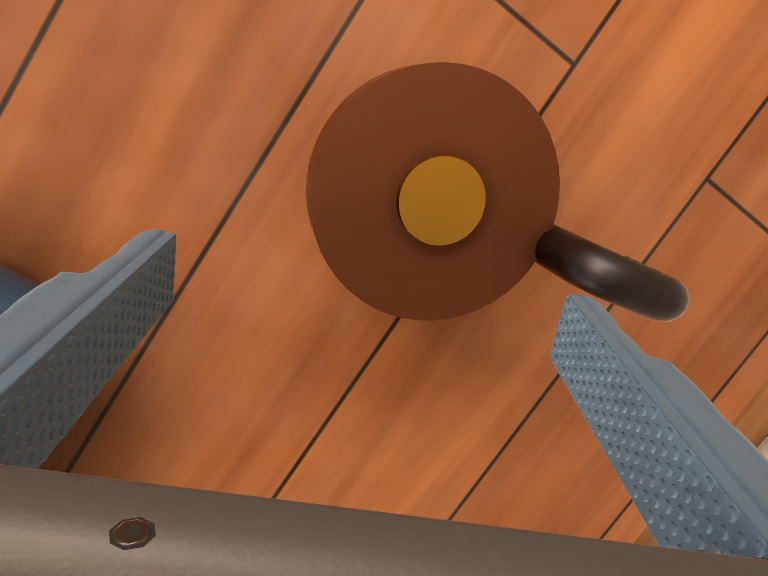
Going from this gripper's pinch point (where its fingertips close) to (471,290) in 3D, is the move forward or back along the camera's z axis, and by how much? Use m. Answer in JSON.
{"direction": "forward", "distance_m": 0.047}

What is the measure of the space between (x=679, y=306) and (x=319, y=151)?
0.475ft

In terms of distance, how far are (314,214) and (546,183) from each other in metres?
0.093

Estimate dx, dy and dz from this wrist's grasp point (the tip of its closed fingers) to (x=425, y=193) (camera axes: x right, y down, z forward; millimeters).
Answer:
(20, -39, 26)

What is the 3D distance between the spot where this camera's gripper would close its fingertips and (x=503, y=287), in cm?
7.3

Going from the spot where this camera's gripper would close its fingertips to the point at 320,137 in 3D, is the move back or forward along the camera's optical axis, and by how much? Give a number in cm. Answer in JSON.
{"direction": "forward", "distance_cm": 2.7}

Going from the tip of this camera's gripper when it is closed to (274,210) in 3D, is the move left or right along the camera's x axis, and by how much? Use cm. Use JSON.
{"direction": "left", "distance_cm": 4.7}

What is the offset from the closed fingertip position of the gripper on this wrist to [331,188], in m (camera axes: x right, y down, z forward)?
(-0.015, -0.040, 0.023)

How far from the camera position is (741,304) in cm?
36.2

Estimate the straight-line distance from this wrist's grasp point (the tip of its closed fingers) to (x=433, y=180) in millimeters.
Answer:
55

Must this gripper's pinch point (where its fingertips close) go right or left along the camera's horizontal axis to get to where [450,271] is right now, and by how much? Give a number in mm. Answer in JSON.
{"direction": "right", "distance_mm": 31}

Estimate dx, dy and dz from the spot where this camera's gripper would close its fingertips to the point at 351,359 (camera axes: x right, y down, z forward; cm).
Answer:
(-1.2, 3.4, 11.6)

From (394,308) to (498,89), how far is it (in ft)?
0.305

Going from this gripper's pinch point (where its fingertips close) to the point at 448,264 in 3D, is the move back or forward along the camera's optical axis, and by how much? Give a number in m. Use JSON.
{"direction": "forward", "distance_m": 0.041}

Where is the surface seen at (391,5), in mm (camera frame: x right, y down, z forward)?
(3, -125, 276)

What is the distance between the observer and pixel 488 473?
1.193 feet

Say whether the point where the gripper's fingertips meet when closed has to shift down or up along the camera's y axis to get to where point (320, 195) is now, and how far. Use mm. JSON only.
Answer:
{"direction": "up", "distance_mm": 37}

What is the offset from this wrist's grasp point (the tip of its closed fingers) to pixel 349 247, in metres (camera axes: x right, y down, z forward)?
(-0.009, -0.019, 0.031)

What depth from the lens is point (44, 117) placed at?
0.263m

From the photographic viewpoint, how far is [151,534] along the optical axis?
0.223 feet
